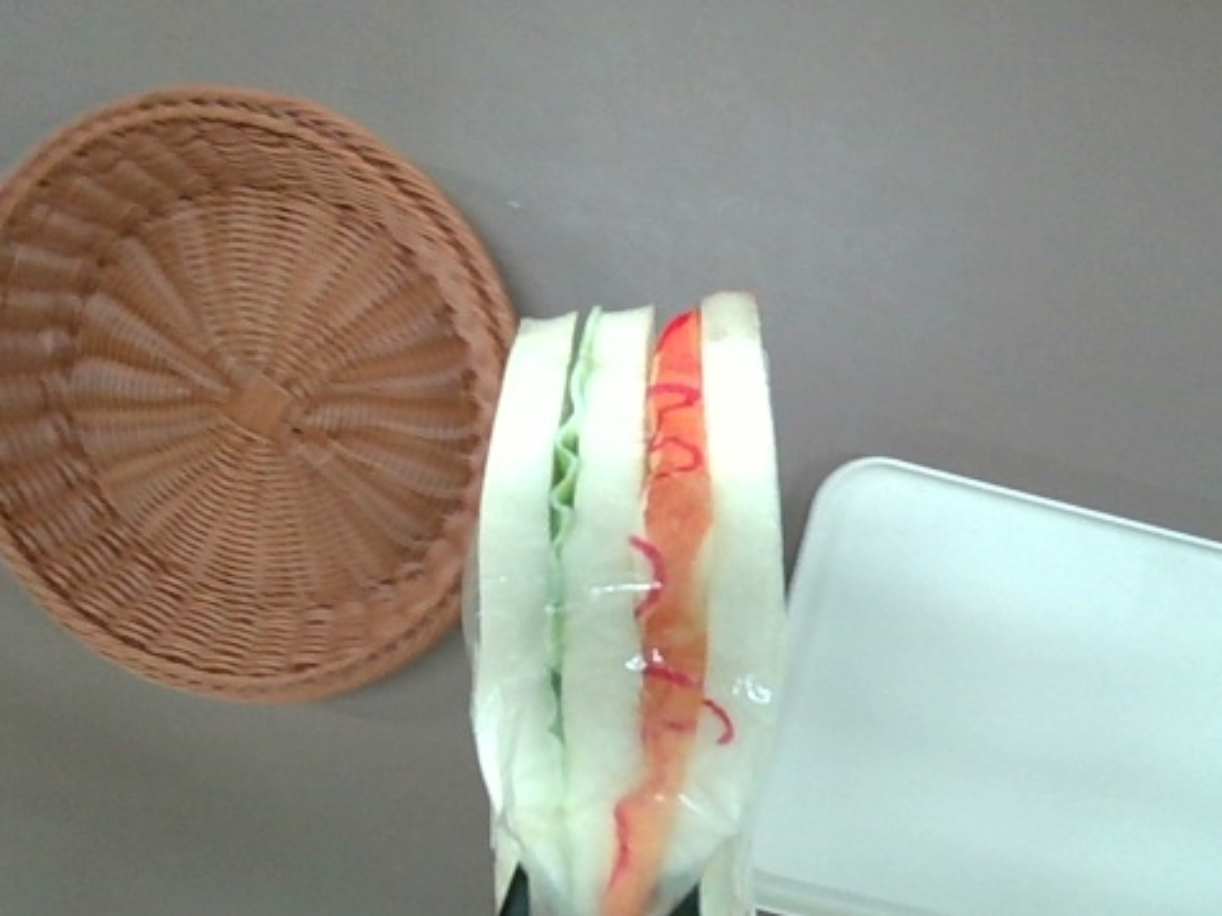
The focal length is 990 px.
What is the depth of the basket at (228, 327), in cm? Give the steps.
True size ≈ 28.9 cm
Edge pixels: (157, 679), (273, 98)
Apparent size = √((273 − 157)² + (679 − 98)²) = 592 px
Depth = focal length × true size / apparent size = 990 × 28.9 / 592 = 48.3 cm
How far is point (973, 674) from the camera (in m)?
0.54
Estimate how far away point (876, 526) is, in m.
0.53
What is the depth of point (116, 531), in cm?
52.9
